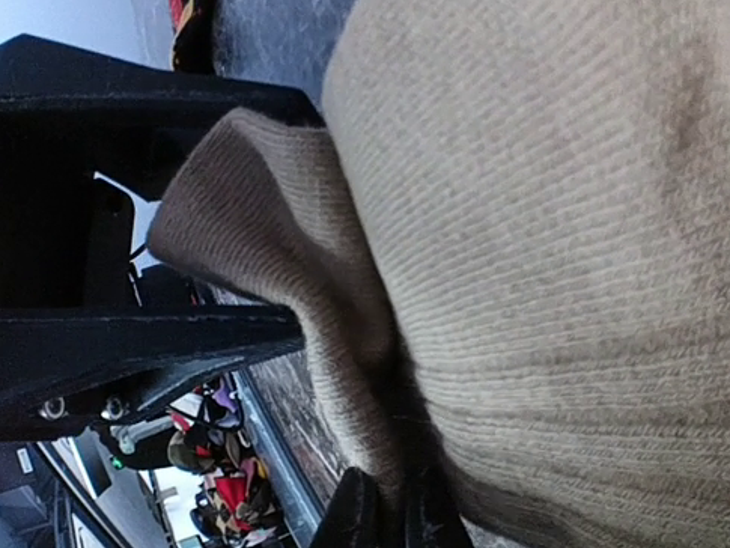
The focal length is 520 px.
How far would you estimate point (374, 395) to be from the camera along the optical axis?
86 mm

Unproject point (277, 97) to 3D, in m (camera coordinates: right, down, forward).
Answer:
(-0.018, -0.036, 0.100)

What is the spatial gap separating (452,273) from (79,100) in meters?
0.086

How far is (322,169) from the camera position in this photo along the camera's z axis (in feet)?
0.276

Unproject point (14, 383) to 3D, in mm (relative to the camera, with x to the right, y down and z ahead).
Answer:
(-65, 21, 80)

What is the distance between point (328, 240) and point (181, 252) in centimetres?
2.8

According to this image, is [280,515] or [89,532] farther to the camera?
[89,532]

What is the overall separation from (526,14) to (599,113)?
1.1 centimetres

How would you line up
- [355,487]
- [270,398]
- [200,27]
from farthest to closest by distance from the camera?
[270,398] > [200,27] > [355,487]

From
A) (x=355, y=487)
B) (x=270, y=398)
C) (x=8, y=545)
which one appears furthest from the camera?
(x=8, y=545)

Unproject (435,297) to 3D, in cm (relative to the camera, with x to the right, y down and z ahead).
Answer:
(0.9, 0.3, 6.8)

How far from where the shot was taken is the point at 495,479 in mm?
70

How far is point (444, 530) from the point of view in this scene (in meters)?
0.070

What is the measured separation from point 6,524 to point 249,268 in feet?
13.378

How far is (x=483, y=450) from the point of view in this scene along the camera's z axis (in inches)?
2.75

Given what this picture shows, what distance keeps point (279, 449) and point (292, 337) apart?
0.367m

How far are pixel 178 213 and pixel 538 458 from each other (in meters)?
0.071

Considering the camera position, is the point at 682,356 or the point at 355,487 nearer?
the point at 682,356

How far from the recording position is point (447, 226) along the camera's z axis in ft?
0.200

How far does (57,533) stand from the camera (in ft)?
9.827

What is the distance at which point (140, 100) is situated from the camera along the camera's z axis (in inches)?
3.78

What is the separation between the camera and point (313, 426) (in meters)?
0.244

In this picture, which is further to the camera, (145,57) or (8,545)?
(8,545)
